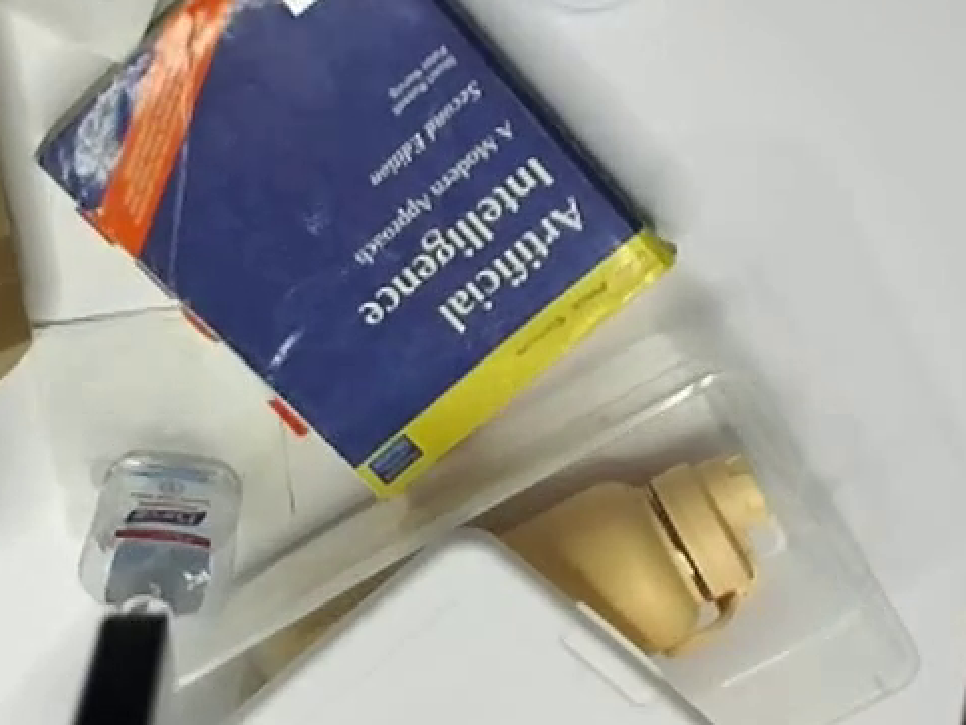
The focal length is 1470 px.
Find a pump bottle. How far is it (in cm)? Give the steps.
Pixel: (163, 533)
Edge pixels: (93, 523), (232, 541)
Apparent span = sqrt((232 - 93)**2 + (541 - 523)**2) = 140 px
True span ~ 7.0 cm
Distance from the camera = focal length * true span / apparent span = 1470 * 7.0 / 140 = 73.5 cm
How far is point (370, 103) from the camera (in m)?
0.668
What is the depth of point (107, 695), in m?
0.137
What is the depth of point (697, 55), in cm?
69.5
